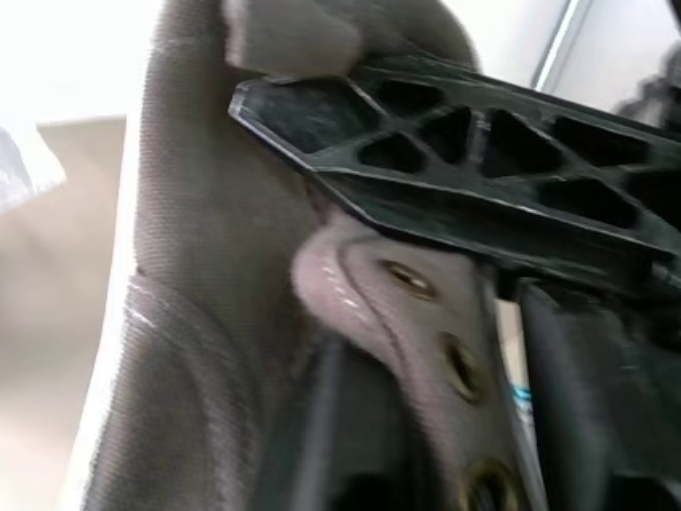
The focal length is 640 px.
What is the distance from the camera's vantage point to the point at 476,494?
0.06m

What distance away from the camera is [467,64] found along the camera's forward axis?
110 millimetres

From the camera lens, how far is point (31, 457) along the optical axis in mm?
294

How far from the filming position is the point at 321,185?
3.64 inches

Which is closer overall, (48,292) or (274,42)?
(274,42)

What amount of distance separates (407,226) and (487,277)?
1.3 centimetres

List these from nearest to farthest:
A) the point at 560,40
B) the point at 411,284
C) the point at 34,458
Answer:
the point at 411,284, the point at 34,458, the point at 560,40

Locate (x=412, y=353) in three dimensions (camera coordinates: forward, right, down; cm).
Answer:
(6.6, 0.8, 1.0)

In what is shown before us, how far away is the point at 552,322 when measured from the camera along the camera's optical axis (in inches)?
2.89

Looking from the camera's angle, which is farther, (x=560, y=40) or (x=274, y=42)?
(x=560, y=40)

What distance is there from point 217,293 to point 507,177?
0.04 metres

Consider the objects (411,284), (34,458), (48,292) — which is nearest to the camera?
(411,284)

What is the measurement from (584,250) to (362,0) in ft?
0.17

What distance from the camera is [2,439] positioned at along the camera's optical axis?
0.30 meters

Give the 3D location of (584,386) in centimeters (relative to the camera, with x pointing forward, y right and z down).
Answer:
(6.3, 2.5, 1.4)

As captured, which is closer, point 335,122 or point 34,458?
point 335,122

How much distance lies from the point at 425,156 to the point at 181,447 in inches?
2.06

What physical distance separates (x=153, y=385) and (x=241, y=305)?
0.02 m

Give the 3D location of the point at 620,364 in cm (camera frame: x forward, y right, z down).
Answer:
(6.6, 3.1, 1.2)

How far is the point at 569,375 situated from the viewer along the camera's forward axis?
65 millimetres

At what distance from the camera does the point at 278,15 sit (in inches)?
3.65

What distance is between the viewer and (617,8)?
761mm

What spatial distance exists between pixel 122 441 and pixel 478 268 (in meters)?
0.05
